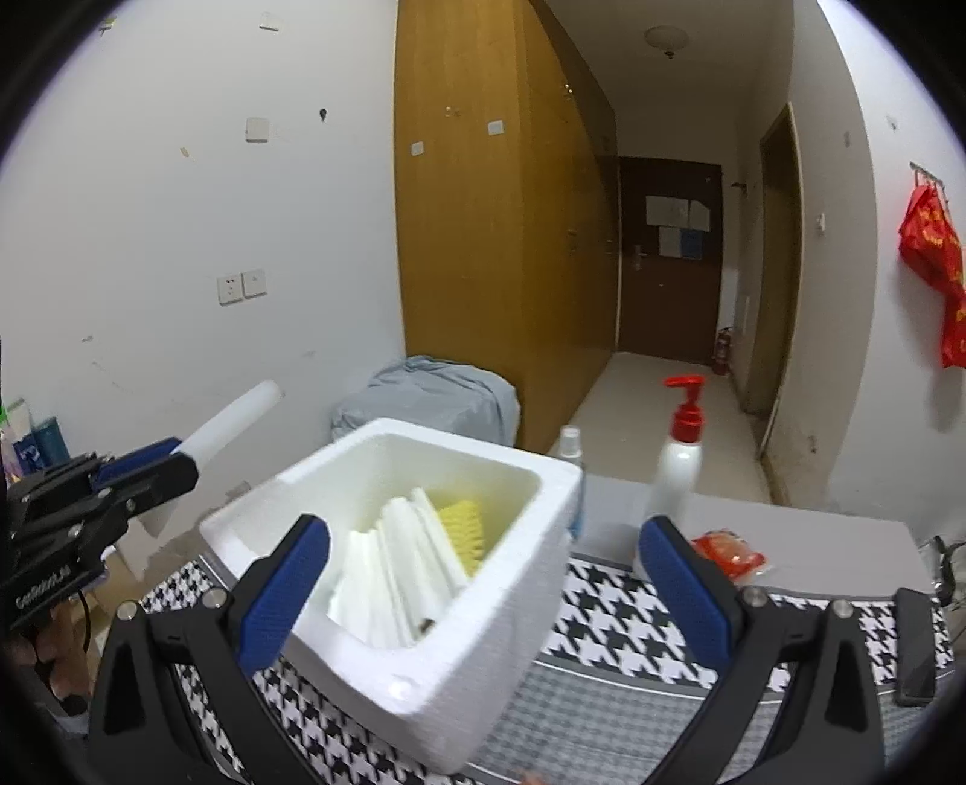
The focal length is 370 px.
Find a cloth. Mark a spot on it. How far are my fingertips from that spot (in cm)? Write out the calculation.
Where the fingertips would meet: pixel (487, 512), depth ~ 12.9 cm
Cloth: pixel (421, 390), depth ~ 140.8 cm
Ahead = object depth - fingertip depth = 140.8 - 12.9 = 127.9 cm
Right of the fingertips ~ -24.4 cm
Down from the fingertips ~ -11.2 cm
Distance = sqrt(ahead**2 + right**2 + down**2) = sqrt(127.9**2 + (-24.4)**2 + (-11.2)**2) = 130.7 cm
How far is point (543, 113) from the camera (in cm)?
120.4
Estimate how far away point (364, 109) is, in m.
1.078
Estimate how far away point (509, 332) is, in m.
1.412
